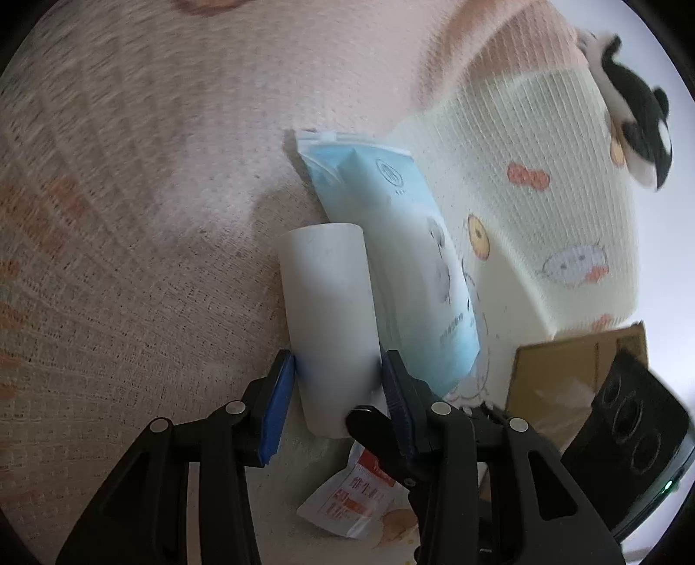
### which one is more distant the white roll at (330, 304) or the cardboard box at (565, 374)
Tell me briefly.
The cardboard box lies farther out.

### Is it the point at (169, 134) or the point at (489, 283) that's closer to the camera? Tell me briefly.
Looks like the point at (169, 134).

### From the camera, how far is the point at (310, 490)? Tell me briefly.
Approximately 12.1 cm.

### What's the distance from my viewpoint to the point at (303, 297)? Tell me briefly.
It's 11.1 cm away.

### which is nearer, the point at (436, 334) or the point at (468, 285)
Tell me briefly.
The point at (436, 334) is closer to the camera.

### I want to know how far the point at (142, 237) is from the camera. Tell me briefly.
The point at (142, 237) sits about 10.1 cm away.

